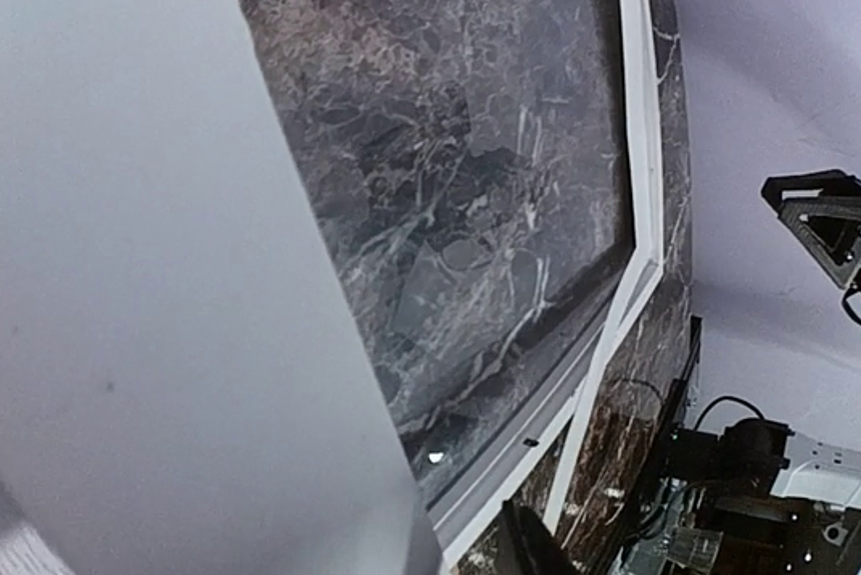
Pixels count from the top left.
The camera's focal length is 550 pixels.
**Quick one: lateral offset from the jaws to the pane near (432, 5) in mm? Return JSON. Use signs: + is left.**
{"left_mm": -5}

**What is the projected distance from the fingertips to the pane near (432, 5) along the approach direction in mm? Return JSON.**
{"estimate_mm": 139}

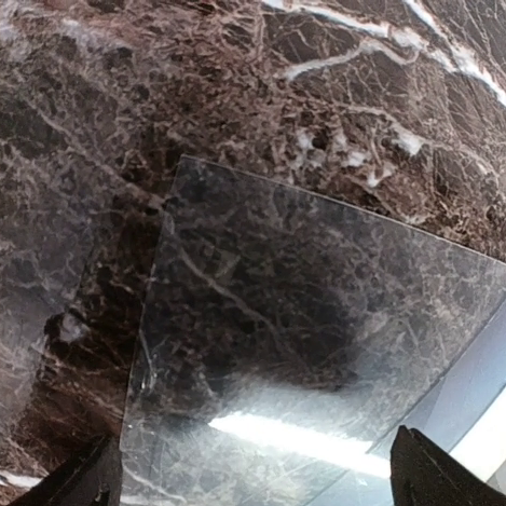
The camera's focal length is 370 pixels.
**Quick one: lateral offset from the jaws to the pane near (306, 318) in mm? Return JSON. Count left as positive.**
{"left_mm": -13}

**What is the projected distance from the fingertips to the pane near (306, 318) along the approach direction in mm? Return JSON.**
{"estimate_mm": 21}

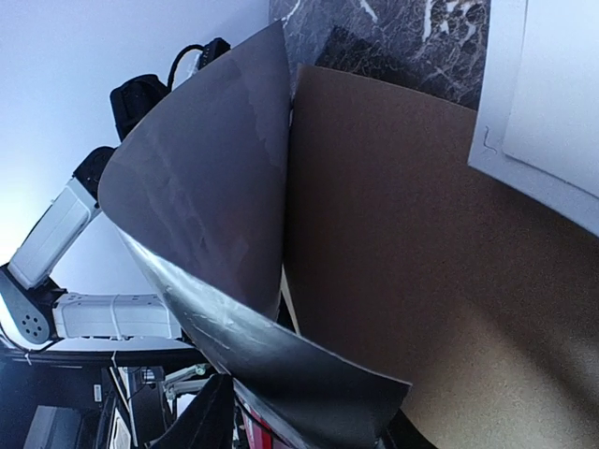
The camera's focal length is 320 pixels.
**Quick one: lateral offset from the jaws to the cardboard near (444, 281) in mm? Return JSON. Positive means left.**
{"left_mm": -68}

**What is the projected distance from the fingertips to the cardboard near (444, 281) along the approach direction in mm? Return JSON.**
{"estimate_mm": 46}

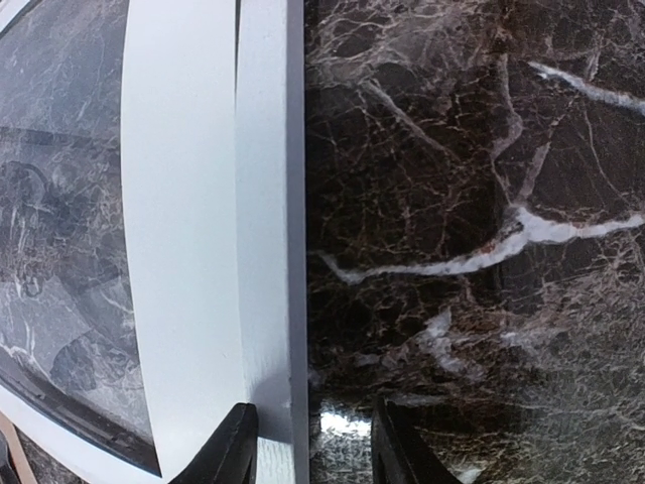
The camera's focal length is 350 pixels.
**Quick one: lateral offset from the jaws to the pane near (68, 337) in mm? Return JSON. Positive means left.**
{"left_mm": 131}

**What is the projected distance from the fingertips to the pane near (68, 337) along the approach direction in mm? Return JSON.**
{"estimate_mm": 49}

